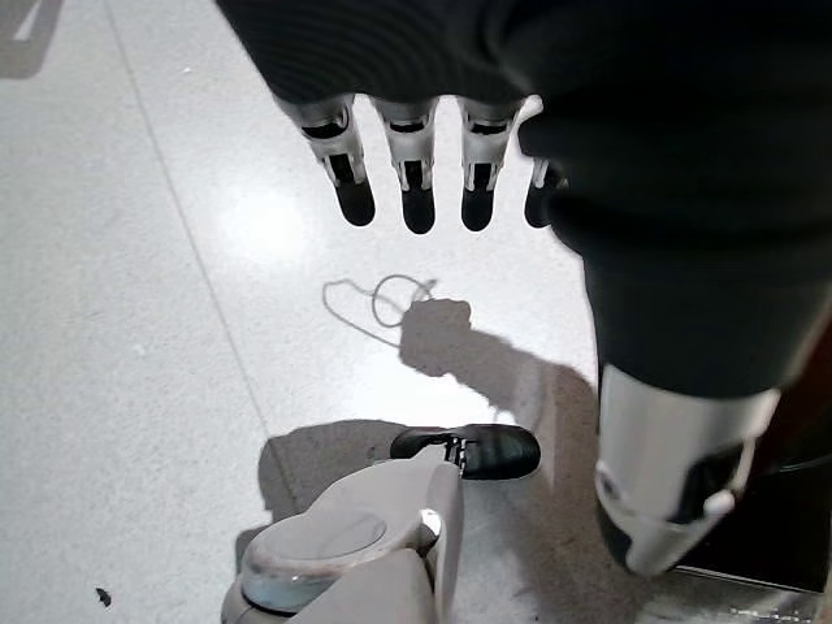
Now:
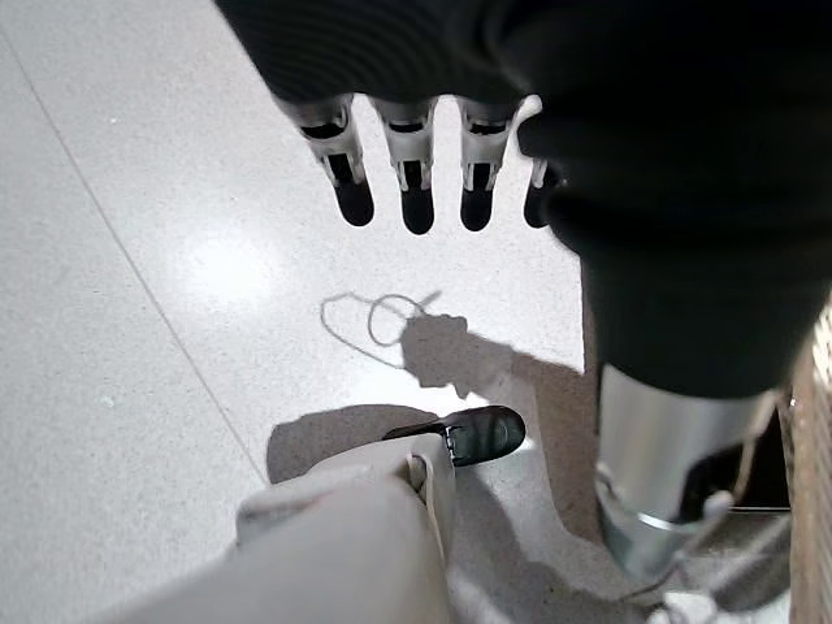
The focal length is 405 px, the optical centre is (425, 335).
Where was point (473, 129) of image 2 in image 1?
on the gripper
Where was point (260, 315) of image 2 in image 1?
[299, 292]
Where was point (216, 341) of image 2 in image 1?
[252, 310]
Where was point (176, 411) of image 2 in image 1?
[202, 371]
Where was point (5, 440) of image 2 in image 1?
[35, 369]
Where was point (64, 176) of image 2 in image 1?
[130, 118]
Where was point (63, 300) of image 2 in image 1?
[111, 243]
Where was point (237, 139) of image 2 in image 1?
hidden
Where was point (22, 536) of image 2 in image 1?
[37, 464]
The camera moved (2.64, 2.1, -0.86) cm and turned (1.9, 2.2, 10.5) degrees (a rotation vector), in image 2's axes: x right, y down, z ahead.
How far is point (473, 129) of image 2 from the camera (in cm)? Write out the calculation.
Match in image 1: it moves with the camera, so can't triangulate
Depth ≈ 14.3 cm
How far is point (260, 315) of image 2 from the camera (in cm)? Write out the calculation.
Match in image 1: (299, 292)
Lens distortion: small
Corrected for the turn = (299, 292) rotated by (-1.9, -2.2, -10.5) degrees = (277, 330)
Shift in x = 277 - 260 = 17 px
Pixels from centre = 277 - 425 = -148 px
Depth = (focal length * move right - pixels from centre * move ahead) / shift = (405 * 2.64 - (-148) * (-0.86)) / 17 = (1069.2 - 127.28) / 17 = 941.92 / 17 = 55.4 cm
